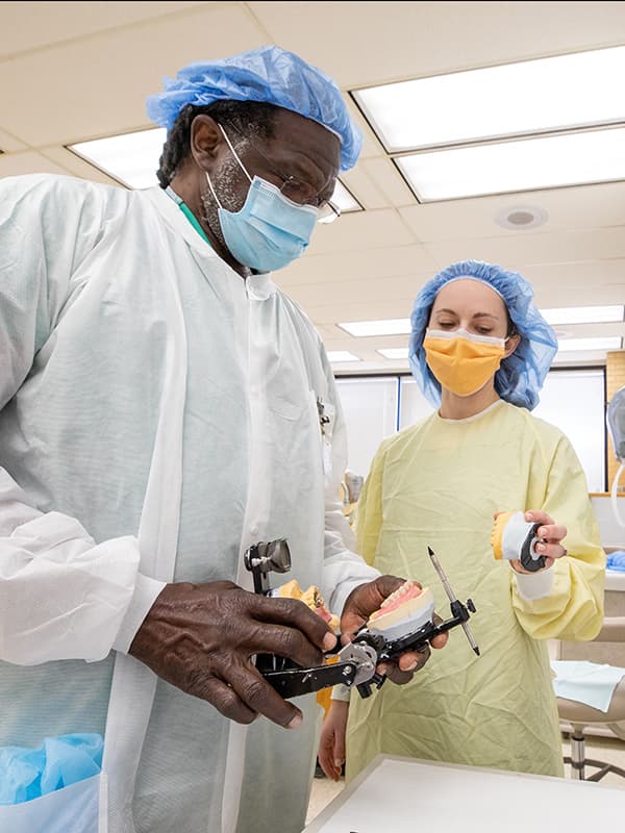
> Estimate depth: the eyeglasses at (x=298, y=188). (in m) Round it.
Looking through the camera, the eyeglasses at (x=298, y=188) is about 1.4 m away.
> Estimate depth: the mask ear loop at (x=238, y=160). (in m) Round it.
Looking through the camera, the mask ear loop at (x=238, y=160) is about 1.3 m away.
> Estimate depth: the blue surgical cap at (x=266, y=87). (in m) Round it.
Looking through the camera, the blue surgical cap at (x=266, y=87) is about 1.4 m away.
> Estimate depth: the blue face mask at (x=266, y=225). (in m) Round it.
Looking through the camera, the blue face mask at (x=266, y=225) is about 1.4 m away.
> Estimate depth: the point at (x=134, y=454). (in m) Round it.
Looking through the camera, the point at (x=134, y=454) is about 1.2 m away.
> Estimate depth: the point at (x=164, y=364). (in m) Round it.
Looking through the camera, the point at (x=164, y=364) is about 1.2 m away.
